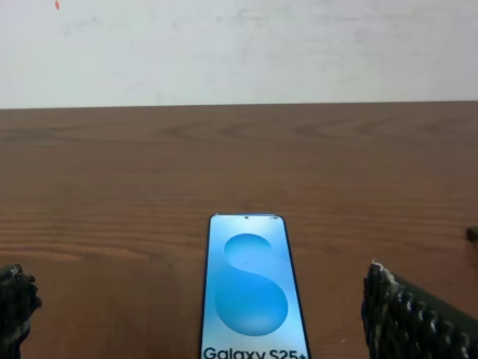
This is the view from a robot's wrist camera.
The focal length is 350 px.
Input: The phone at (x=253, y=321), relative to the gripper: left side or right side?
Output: right
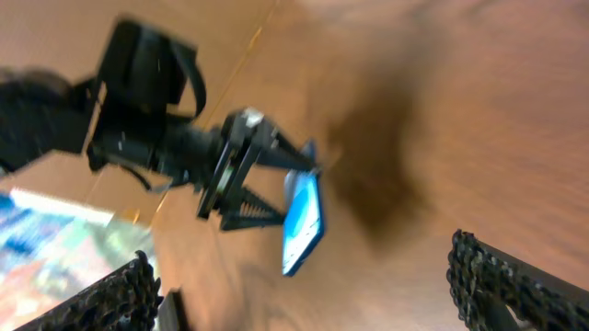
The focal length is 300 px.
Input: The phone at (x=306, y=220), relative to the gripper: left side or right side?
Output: right
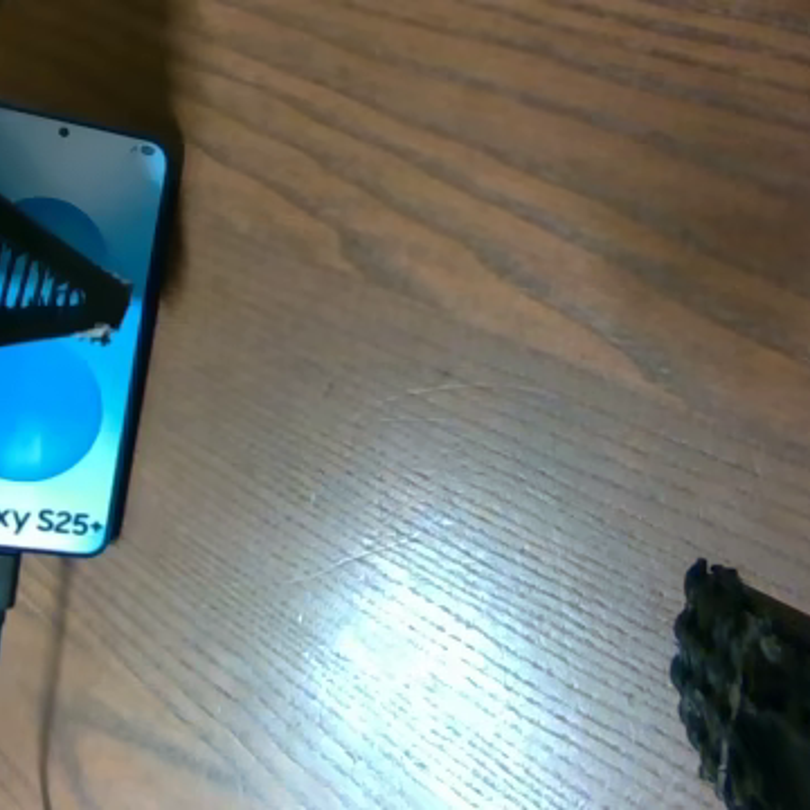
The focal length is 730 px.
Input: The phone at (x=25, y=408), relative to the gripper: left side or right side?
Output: left
